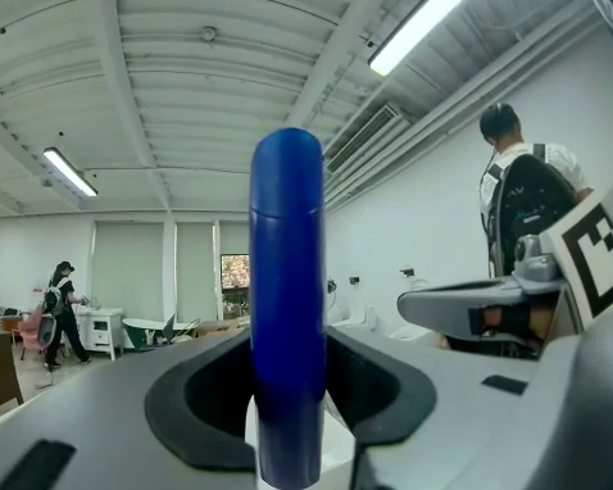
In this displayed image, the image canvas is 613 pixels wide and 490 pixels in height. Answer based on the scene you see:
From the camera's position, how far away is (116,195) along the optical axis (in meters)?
2.472

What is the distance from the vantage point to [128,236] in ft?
9.342

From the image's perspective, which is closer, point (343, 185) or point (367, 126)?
point (367, 126)

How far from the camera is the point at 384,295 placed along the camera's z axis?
2.940 meters

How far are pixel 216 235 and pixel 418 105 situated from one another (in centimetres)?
396.4

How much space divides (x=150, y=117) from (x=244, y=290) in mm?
3406

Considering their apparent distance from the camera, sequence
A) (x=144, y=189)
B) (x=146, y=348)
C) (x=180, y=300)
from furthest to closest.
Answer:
(x=180, y=300), (x=144, y=189), (x=146, y=348)

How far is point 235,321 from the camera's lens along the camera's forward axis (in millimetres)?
3028

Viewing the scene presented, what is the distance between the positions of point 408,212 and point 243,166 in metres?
2.468

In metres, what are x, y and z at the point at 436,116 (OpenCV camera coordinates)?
(1.380, -1.319, 1.596)

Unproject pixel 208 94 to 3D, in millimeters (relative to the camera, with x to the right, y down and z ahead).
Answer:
(-893, -1415, 1385)

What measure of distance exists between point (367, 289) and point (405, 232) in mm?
1196

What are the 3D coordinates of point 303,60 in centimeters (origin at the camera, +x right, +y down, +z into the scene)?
(0.4, -155.2, 125.3)

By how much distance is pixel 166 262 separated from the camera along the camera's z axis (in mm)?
3088

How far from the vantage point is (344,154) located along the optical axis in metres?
2.430

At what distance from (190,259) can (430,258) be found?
401.7cm

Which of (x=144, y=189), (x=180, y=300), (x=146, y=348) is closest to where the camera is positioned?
(x=146, y=348)

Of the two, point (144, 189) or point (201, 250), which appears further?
point (201, 250)

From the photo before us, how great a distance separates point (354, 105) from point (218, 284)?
143.12 inches

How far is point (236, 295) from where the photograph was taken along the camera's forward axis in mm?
3804

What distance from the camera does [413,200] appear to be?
246.1 centimetres

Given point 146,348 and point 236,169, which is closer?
point 146,348

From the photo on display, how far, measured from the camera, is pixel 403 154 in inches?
97.51
